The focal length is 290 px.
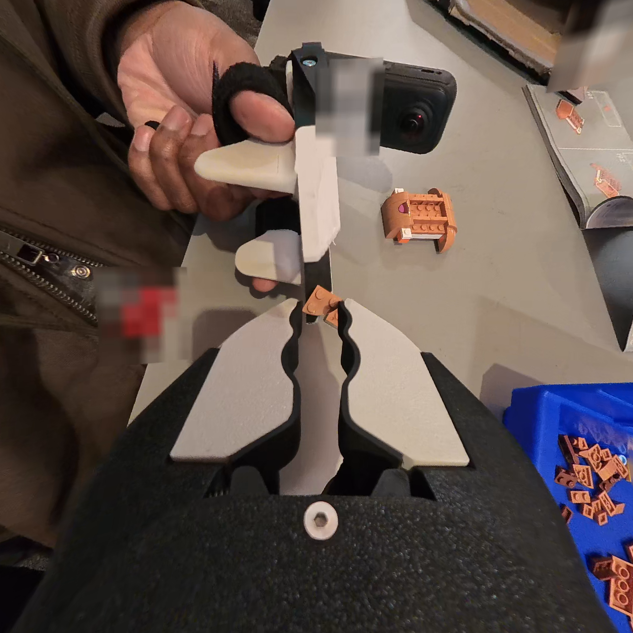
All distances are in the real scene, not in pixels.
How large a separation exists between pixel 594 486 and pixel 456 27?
20.18 inches

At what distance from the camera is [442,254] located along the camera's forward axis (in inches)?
10.37

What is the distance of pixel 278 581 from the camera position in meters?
0.042

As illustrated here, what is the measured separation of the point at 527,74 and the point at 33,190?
0.516m

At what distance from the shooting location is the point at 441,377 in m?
0.085

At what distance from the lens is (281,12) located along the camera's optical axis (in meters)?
0.314

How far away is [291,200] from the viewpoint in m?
0.189

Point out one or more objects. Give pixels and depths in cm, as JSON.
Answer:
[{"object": "small orange build", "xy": [418, 218], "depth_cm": 24.1}, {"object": "open booklet", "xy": [607, 157], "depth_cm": 33.2}, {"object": "tabletop", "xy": [460, 312], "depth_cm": 25.0}]

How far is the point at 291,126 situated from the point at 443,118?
0.394 ft

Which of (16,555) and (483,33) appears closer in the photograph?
(16,555)

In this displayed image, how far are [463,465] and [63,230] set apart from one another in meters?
0.226

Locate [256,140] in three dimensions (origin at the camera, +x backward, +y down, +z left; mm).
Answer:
(-132, -79, 27)

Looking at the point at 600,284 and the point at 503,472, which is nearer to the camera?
the point at 503,472

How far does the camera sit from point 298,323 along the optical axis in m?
0.120

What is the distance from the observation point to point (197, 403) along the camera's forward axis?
0.247 ft

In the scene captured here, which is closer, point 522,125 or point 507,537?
point 507,537

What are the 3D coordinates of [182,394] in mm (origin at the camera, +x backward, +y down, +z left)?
(-78, 21, 37)

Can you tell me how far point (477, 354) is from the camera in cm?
24.1
